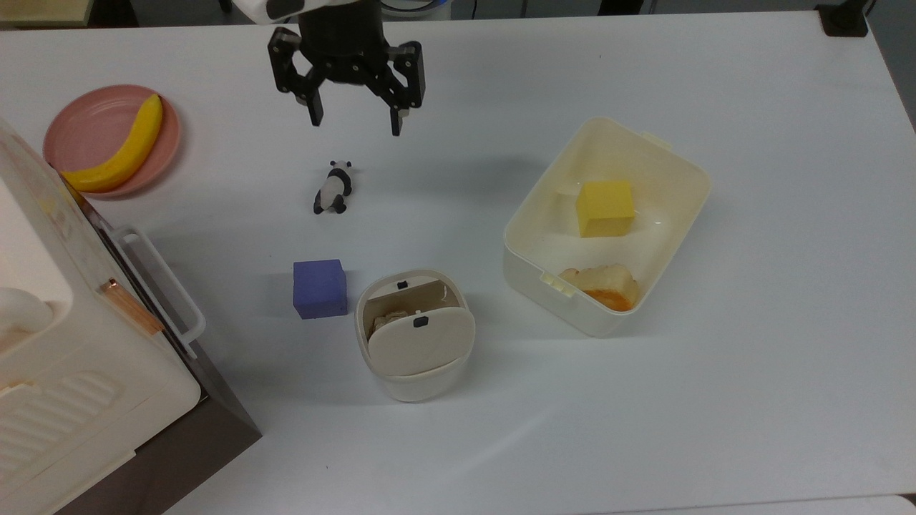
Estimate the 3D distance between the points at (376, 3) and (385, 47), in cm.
5.1
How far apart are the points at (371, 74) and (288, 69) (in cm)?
8.4
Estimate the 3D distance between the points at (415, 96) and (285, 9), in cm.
16.0
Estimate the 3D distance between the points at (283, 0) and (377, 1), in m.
0.095
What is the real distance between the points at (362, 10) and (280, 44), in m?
0.107
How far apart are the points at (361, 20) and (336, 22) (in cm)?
2.2
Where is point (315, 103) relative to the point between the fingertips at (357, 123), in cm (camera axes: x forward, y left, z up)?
-1.9, 4.1, 1.7
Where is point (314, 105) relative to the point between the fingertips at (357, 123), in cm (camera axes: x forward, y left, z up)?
-2.1, 4.1, 1.4
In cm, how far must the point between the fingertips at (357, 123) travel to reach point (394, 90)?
6.2
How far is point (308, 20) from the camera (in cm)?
53.8
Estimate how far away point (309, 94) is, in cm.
63.8
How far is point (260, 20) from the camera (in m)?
0.488
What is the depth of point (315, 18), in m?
0.531
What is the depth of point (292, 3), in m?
0.492
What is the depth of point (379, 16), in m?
0.561
